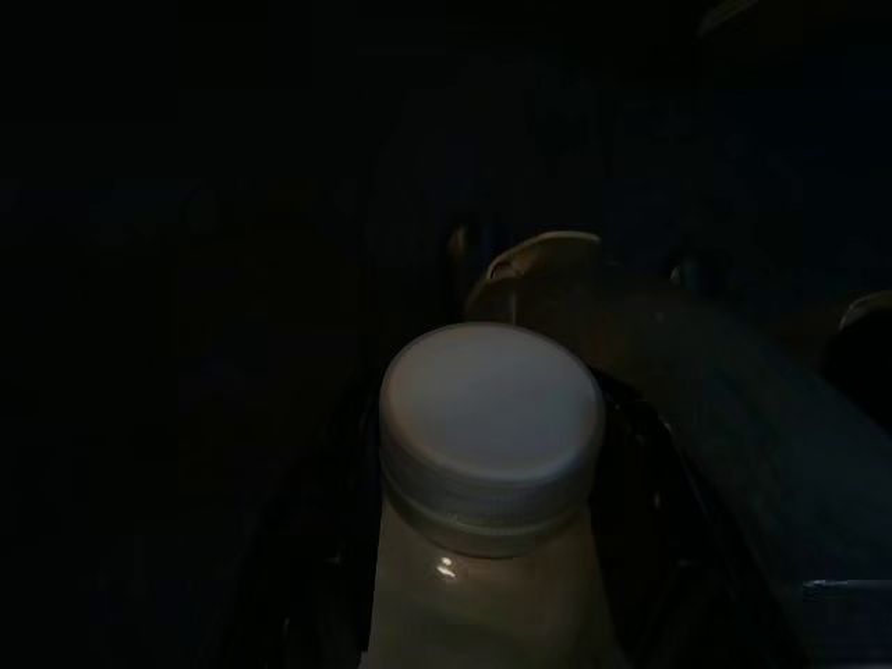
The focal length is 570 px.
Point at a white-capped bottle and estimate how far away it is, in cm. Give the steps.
Location: (492, 431)
Endpoints: (385, 494), (585, 501)
Apparent size = √((585 - 385)² + (501 - 494)²) = 200 px
True size ≈ 3.0 cm
Distance from the camera = focal length · true size / apparent size = 570 · 3.0 / 200 = 8.6 cm
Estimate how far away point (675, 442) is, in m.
0.08
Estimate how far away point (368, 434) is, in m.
0.08
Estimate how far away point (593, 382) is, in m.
0.09
